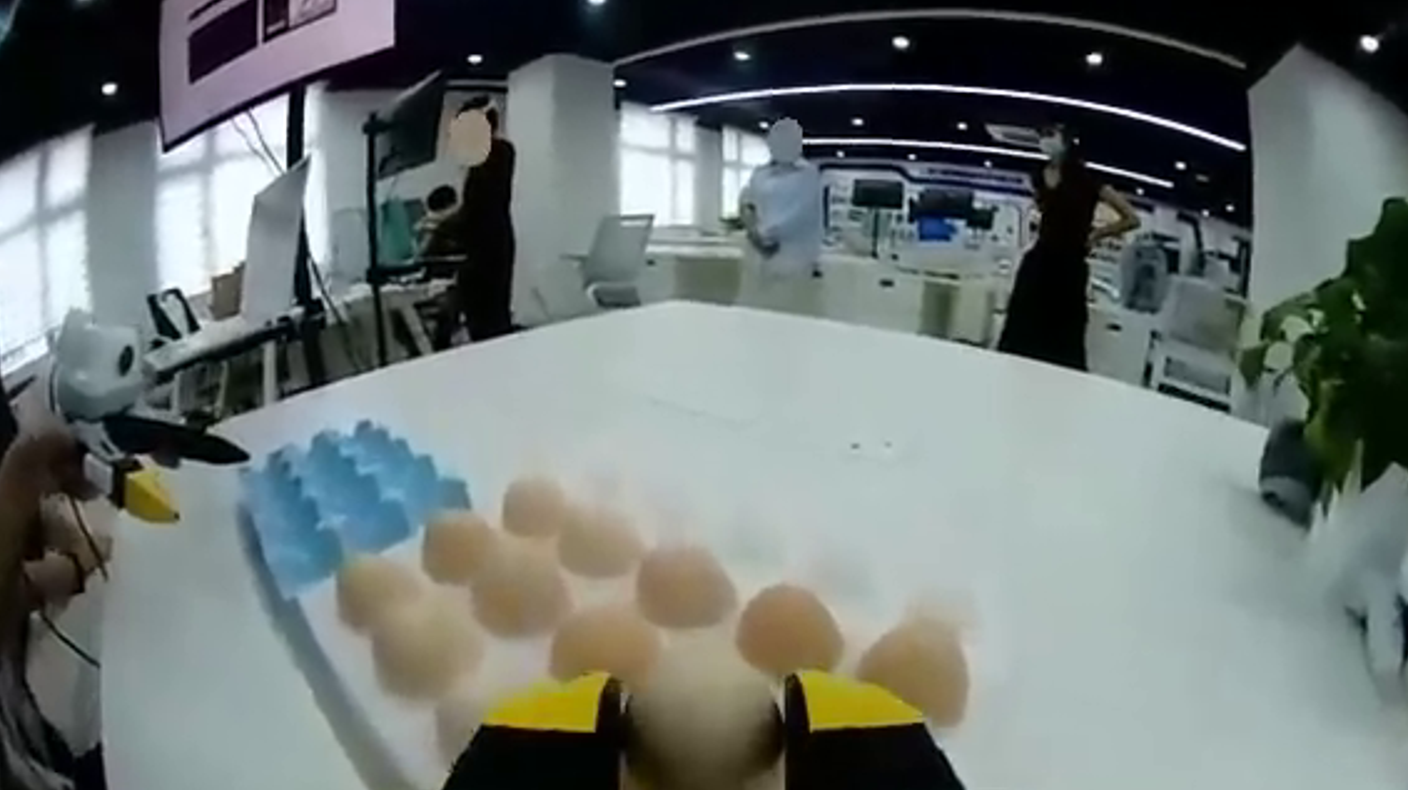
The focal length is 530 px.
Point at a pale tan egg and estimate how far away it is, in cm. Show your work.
Position in the image: (684, 586)
Opposite edges: (636, 586), (733, 586)
Span in the image = 733 - 636 = 97 px
True span ≈ 4.2 cm
Distance = focal length × true span / span in the image = 530 × 4.2 / 97 = 22.9 cm
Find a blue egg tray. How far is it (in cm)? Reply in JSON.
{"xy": [357, 489], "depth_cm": 30.5}
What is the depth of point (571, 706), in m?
0.09
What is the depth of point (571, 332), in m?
0.92
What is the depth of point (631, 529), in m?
0.26
